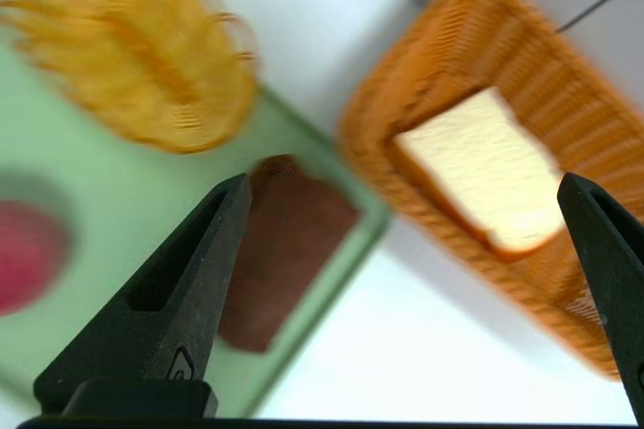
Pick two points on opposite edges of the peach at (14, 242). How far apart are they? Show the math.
Real size ≈ 6.2 cm
Edges: (14, 201), (14, 311)
Apparent size = 311 - 201 = 110 px
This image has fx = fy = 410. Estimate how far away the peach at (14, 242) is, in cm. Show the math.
Distance from the camera = focal length * real size / apparent size = 410 * 6.2 / 110 = 23.1 cm
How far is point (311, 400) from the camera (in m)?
0.32
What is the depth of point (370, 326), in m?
0.34
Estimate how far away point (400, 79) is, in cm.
29.8
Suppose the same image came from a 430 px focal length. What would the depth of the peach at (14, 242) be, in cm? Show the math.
Distance from the camera = focal length * real size / apparent size = 430 * 6.2 / 110 = 24.2 cm
